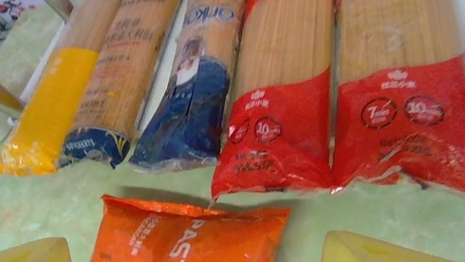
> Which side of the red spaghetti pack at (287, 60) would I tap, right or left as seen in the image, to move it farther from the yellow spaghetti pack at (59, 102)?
left
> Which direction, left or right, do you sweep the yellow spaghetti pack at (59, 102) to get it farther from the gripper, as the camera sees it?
left
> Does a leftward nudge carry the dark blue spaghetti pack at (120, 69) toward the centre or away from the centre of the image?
away from the centre
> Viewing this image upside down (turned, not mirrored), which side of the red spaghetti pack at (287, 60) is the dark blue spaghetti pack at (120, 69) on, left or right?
right
